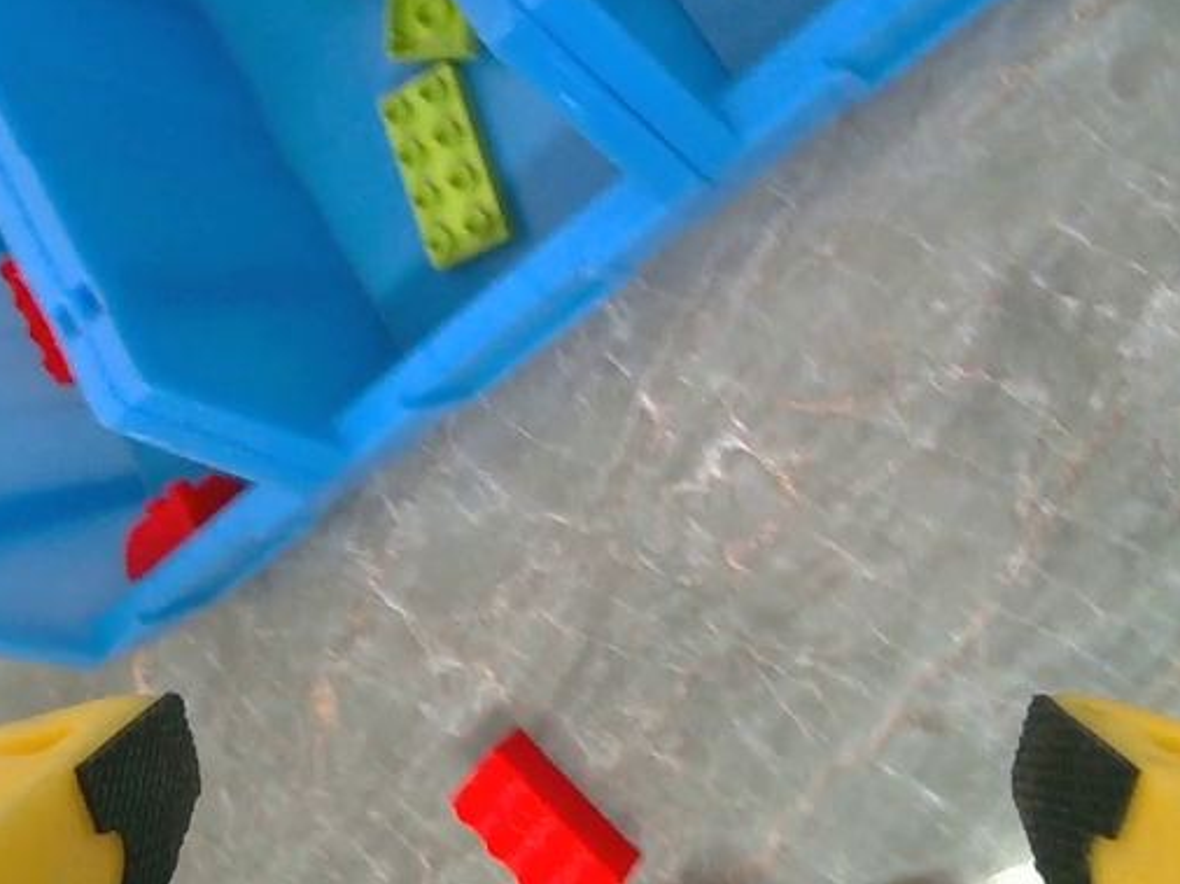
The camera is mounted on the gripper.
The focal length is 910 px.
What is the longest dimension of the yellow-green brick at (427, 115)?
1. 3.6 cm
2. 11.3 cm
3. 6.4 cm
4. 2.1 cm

3

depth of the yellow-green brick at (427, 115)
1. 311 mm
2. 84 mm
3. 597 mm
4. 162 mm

1

